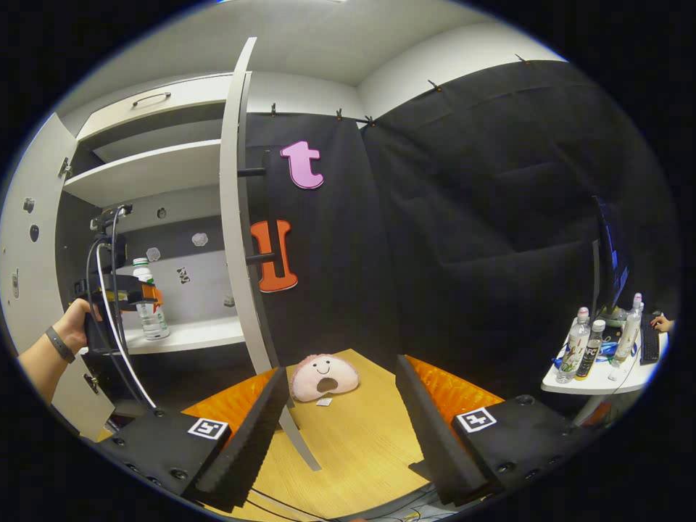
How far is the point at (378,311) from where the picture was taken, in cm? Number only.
109.4
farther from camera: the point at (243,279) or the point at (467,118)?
point at (467,118)
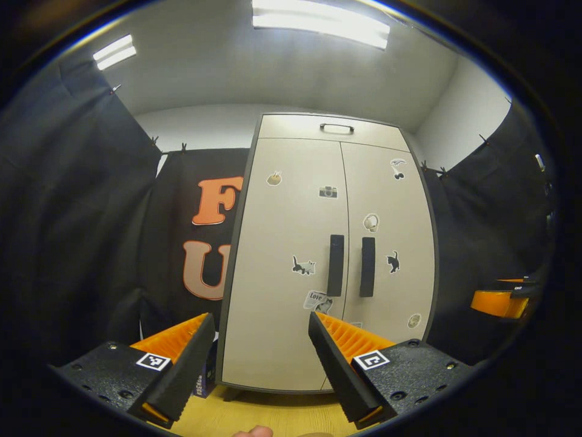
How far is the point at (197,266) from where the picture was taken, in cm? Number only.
80.2
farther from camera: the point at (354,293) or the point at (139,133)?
point at (139,133)
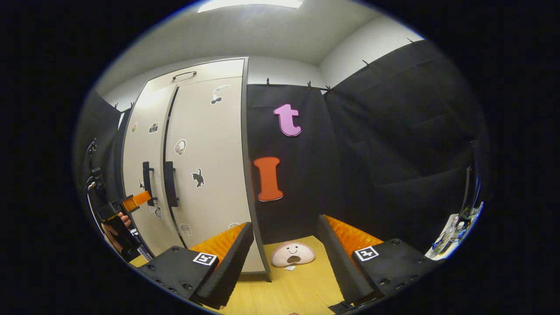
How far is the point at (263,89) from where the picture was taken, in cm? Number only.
100.1
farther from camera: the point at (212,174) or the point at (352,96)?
point at (352,96)
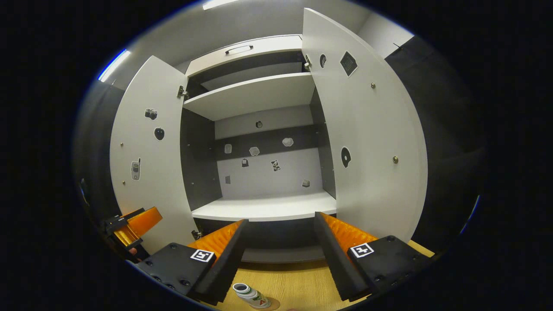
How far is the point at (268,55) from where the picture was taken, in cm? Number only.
40.0
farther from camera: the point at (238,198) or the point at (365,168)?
point at (238,198)
